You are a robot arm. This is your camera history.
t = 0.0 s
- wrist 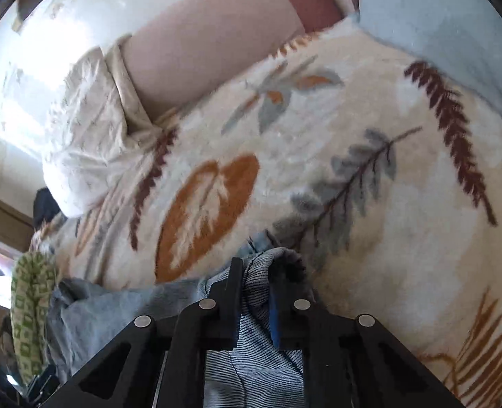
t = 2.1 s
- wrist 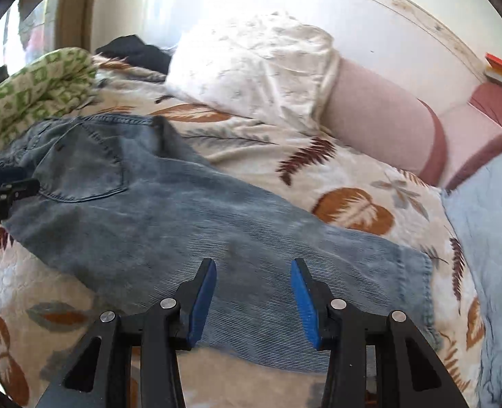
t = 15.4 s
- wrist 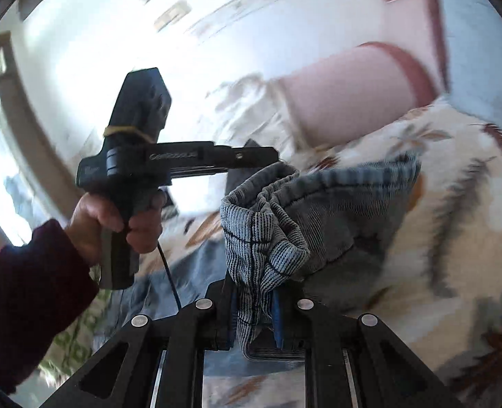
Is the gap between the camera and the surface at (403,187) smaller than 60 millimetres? Nope
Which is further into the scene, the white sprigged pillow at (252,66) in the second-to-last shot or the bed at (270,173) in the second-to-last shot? white sprigged pillow
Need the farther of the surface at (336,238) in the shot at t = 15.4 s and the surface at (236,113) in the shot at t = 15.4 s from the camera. surface at (236,113) in the shot at t = 15.4 s
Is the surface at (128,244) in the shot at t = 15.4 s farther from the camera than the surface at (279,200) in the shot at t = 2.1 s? Nope
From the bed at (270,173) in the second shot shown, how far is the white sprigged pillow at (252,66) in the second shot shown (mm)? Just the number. 239
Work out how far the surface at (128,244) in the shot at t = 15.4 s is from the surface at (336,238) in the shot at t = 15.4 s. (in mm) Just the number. 175
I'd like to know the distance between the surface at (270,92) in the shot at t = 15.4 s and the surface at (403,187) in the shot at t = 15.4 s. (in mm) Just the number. 464
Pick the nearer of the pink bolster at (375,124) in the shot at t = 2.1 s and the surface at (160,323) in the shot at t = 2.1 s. surface at (160,323) in the shot at t = 2.1 s
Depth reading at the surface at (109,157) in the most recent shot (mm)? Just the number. 126
